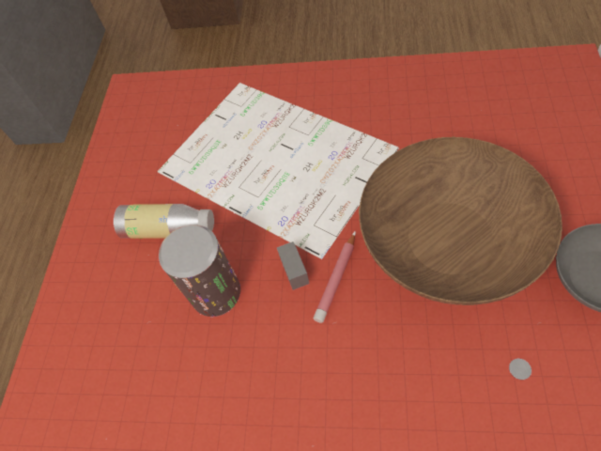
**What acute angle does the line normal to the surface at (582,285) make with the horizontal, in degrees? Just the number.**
90

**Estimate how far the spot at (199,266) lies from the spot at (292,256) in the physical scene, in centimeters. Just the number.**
13.6

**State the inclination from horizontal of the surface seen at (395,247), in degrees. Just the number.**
31

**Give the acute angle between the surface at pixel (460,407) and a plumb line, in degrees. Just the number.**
90

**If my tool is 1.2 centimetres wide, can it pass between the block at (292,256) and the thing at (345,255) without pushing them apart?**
Yes

